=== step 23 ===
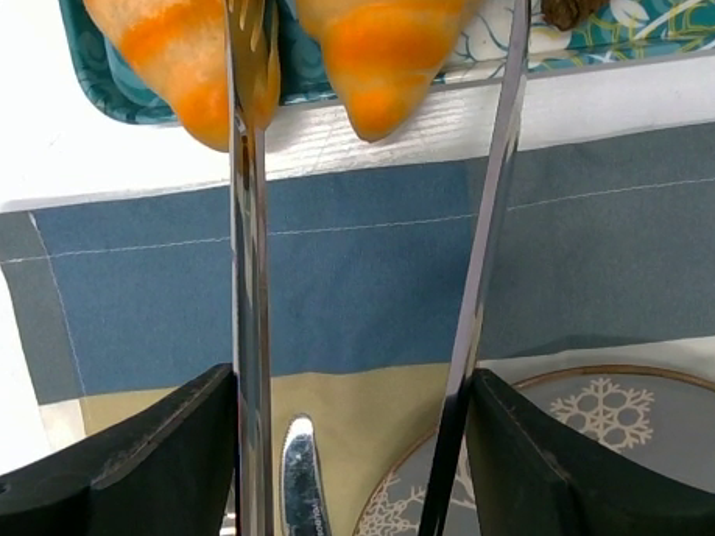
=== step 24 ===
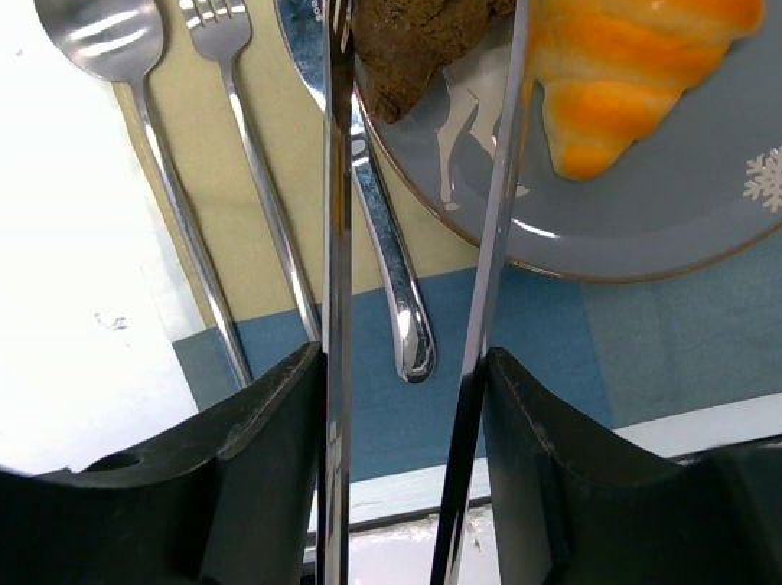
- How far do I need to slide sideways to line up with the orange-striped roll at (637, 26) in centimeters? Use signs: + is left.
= -7.4
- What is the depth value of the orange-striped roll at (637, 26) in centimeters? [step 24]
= 18.4
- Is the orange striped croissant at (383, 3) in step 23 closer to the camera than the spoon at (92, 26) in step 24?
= Yep.
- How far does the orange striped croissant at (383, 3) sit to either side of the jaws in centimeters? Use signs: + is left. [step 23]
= -0.7
